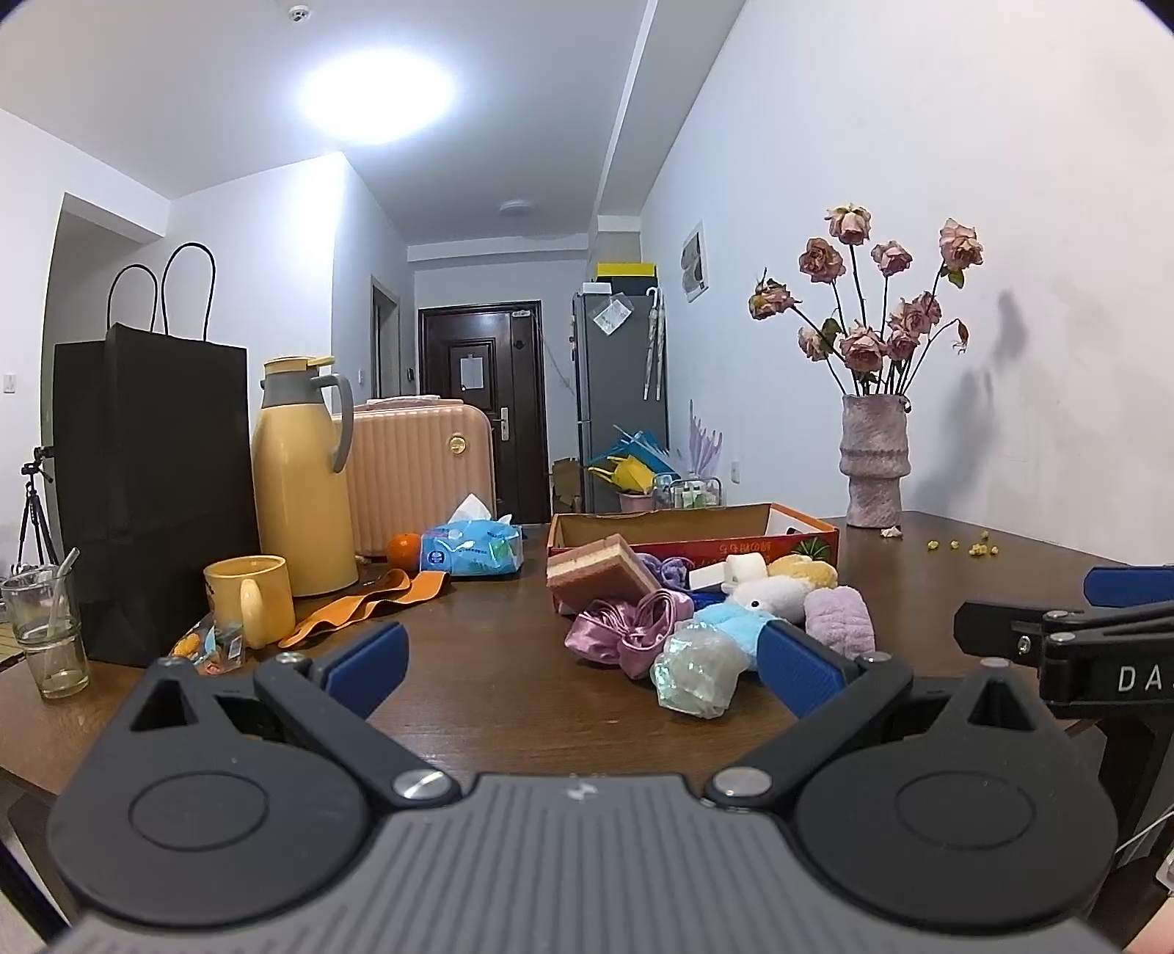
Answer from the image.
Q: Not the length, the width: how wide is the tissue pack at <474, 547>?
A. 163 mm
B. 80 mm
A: B
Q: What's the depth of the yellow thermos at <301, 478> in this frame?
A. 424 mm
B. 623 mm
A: B
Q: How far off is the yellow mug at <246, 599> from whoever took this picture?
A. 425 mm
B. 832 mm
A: A
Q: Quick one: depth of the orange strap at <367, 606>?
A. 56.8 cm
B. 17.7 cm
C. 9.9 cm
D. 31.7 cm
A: A
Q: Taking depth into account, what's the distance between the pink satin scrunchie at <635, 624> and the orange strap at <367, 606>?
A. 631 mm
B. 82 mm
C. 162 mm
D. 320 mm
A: D
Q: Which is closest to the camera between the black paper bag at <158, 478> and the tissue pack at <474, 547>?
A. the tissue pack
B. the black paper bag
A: B
